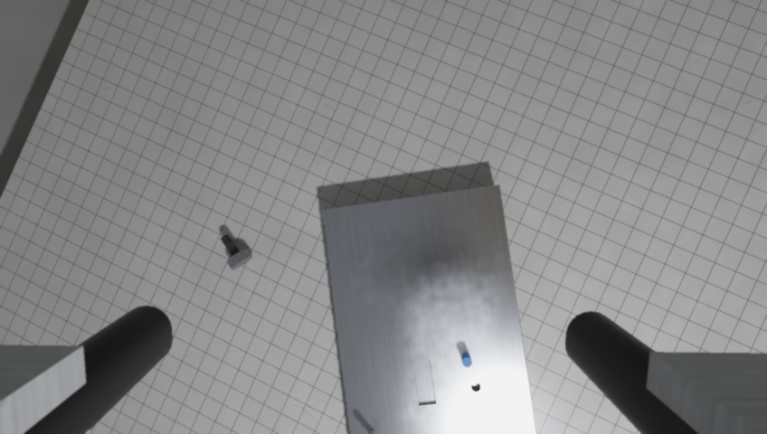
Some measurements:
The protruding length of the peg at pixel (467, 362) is 0.6 inches.
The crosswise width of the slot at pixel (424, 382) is 0.5 inches.
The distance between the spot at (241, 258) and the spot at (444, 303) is 6.4 inches.
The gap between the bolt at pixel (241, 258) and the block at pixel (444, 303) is 2.6 inches.
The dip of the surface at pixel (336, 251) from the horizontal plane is 0°.
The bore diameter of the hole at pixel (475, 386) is 0.3 inches.
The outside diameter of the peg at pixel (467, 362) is 0.3 inches.
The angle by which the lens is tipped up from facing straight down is 7°.
